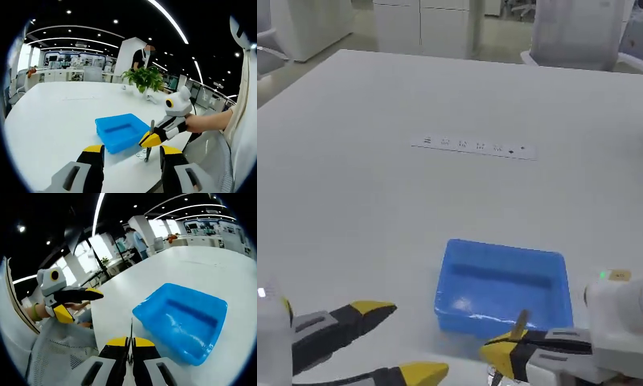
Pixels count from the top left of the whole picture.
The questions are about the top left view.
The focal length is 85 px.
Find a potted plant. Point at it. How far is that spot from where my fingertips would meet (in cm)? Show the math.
Where the fingertips would meet: at (135, 144), depth: about 11.6 cm
Potted plant: at (144, 78), depth: about 67.5 cm
Forward = object depth - fingertip depth = 67.5 - 11.6 = 55.9 cm
Right of the fingertips: about 9.2 cm
Down from the fingertips: about -27.5 cm
Total distance = sqrt(forward^2 + right^2 + down^2) = sqrt(55.9^2 + 9.2^2 + (-27.5)^2) = 63.0 cm
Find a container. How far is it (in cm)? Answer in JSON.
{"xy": [120, 130], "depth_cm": 31.6}
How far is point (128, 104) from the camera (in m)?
0.59
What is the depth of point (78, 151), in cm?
17.4
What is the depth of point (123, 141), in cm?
21.1
